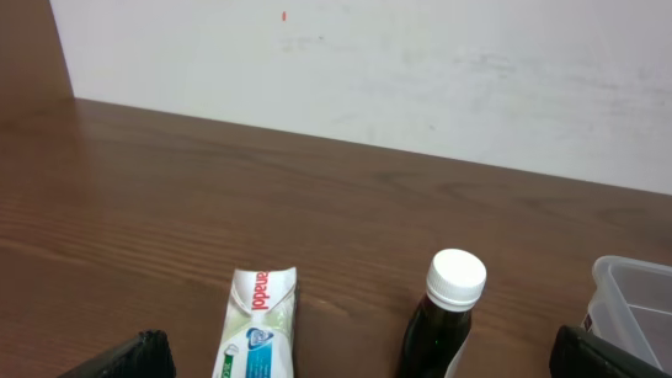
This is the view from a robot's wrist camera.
Q1. Would someone who claims the white cap @ 457,271 lies right of the image centre be mistaken?
A1. no

Q2. After a pan to centre the dark bottle @ 438,329 that stops halfway, on which side of centre does the dark bottle @ 438,329 remain, left or right?
A2. right

Q3. If this photo were rotated 90 degrees clockwise, would the dark bottle @ 438,329 end up nearer the top or bottom?
A3. bottom

Q4. Which of the white cap @ 457,271 or the dark bottle @ 438,329 leaves more empty space between itself and the bottom of the image?
A4. the white cap

Q5. Swinging the camera right or left would put the white cap @ 457,271 closer to the centre of view. Which is it?
A5. right

